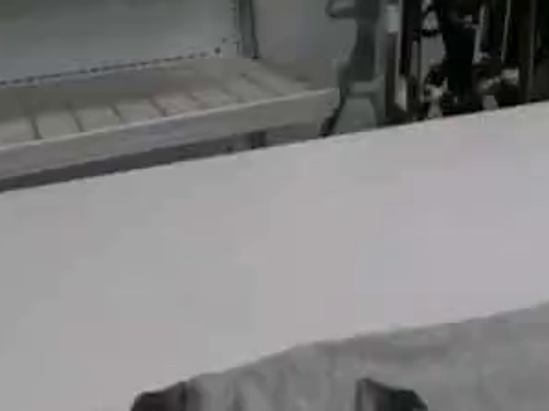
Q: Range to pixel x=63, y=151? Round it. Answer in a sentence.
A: The distance from the camera to pixel x=63, y=151 is 76 cm.
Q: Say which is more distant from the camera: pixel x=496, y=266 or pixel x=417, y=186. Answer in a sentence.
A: From the camera's viewpoint, the farther of pixel x=496, y=266 and pixel x=417, y=186 is pixel x=417, y=186.
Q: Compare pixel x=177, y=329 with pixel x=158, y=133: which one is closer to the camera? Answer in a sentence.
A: Depth-wise, of pixel x=177, y=329 and pixel x=158, y=133, the nearer is pixel x=177, y=329.
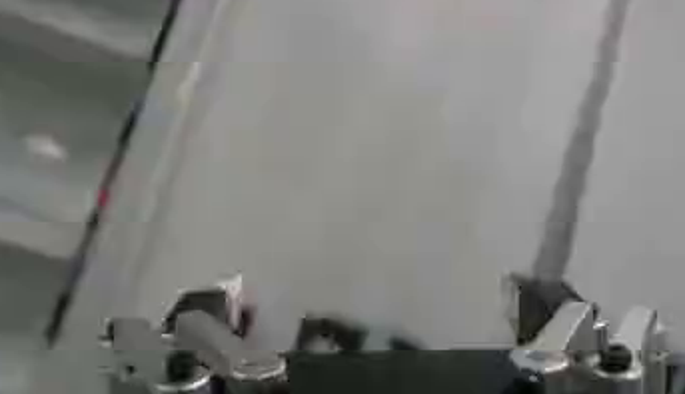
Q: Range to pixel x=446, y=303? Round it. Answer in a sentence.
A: The distance from the camera to pixel x=446, y=303 is 175 cm.
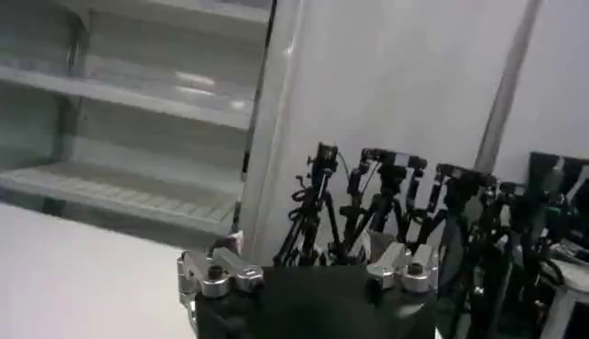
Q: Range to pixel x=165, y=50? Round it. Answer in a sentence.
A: The distance from the camera to pixel x=165, y=50 is 135 cm.
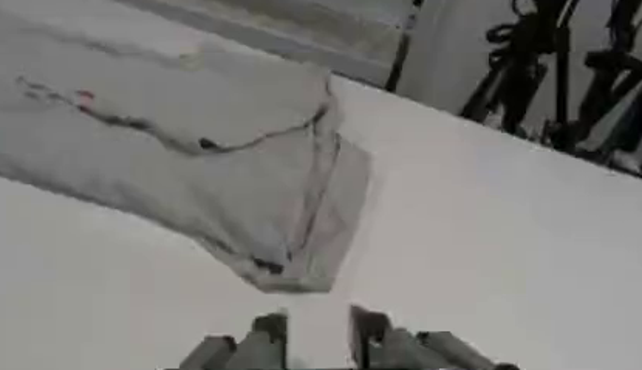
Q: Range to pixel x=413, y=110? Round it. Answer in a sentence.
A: The distance from the camera to pixel x=413, y=110 is 64 cm.
